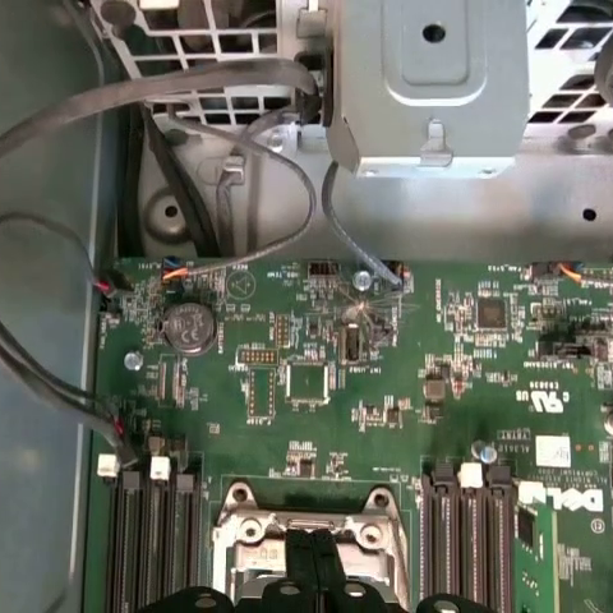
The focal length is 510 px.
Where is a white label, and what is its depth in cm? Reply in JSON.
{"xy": [551, 447], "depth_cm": 19.7}
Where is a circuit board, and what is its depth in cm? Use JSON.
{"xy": [290, 382], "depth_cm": 20.8}
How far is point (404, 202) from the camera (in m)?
0.227
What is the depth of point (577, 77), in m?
0.184
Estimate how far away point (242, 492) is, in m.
0.205
